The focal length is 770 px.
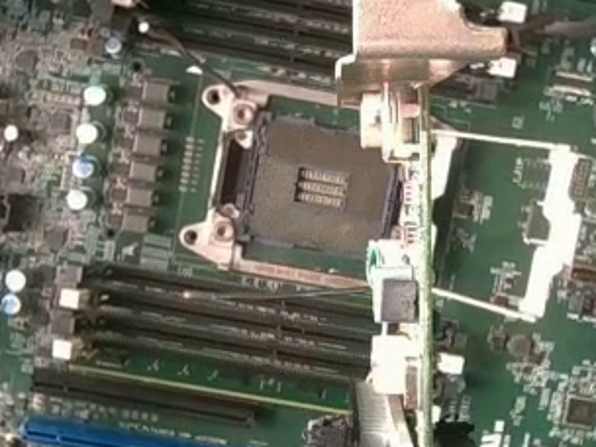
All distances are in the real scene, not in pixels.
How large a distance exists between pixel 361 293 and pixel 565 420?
10.0 centimetres

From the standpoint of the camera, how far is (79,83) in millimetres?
309

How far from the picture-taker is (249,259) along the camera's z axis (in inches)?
12.21

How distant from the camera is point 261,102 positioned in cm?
30.5

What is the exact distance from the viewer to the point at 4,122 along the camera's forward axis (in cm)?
31.2

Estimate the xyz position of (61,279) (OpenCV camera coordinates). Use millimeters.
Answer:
(-94, 22, 313)

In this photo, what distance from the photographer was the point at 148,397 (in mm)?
314

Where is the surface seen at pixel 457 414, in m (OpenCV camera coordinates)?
(0.066, 0.079, 0.313)

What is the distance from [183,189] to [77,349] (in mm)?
74

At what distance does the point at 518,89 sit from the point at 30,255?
0.206 meters

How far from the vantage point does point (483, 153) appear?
30.4 centimetres

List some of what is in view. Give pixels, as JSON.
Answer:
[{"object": "gpu", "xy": [393, 298]}]

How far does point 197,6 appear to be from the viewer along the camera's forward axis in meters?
0.303

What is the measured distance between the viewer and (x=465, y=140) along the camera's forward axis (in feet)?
0.998

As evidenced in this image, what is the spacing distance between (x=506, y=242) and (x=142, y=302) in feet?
0.485
